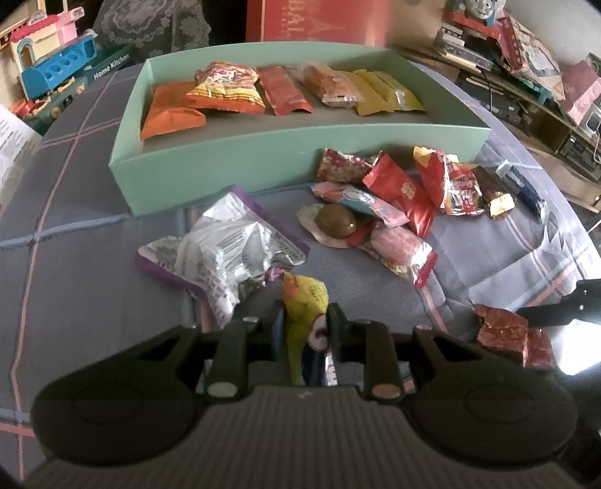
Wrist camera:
how far away is the yellow-green snack packet near (304, 301) from the camera in this shot
Use mm. Number only.
=> 139
Is the red carton near (319, 18) set back farther from the camera than the crumpled silver-purple bag near (225, 252)?
=> yes
If I'm looking through this camera, how far away is the surface at (143, 225)? Use mm. Number only.
=> 194
Calculate the distance from the yellow-green snack packet near (304, 301) to the crumpled silver-purple bag near (225, 252). Use mm. Number only.
=> 51
I need the depth offset of the surface at (502, 151) relative to the mint-green box near (240, 165), please. Use mm. Number only.
=> 141
Could you check if the surface at (182, 220) is closer to the camera than 400 mm?
=> yes
Q: distance between the surface at (455, 55) and the red carton near (319, 18)? Use mm. Number only.
=> 436
Depth comparison between the surface at (455, 55) and the surface at (229, 111): which is farther?
=> surface at (455, 55)
